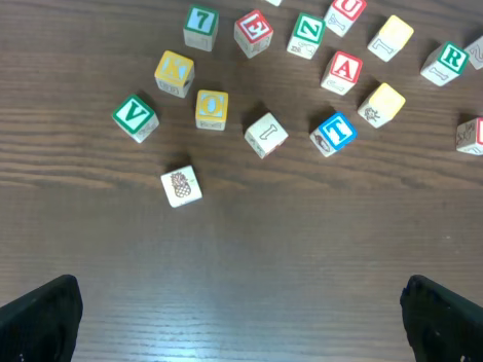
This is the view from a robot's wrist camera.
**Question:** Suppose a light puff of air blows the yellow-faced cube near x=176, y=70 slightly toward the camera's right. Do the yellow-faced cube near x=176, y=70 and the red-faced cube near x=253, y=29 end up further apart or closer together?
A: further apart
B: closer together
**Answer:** B

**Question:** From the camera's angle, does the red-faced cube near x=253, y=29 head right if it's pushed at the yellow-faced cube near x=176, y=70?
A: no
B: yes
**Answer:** A

